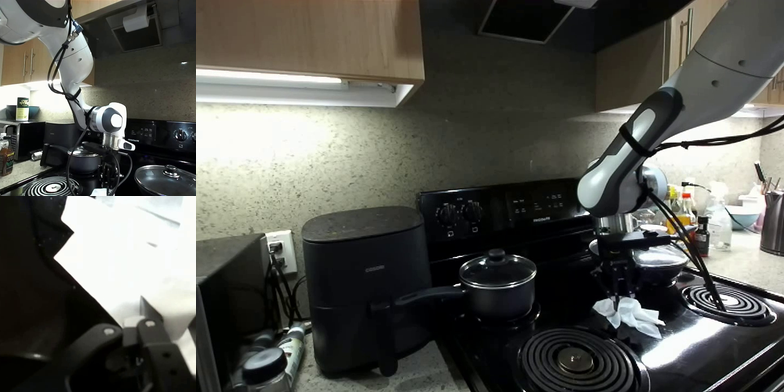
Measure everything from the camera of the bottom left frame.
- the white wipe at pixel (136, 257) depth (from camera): 15.4 centimetres
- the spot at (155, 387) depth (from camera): 8.4 centimetres
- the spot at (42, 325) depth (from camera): 19.7 centimetres
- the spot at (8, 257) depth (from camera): 19.1 centimetres
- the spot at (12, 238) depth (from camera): 18.8 centimetres
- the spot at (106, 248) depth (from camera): 16.3 centimetres
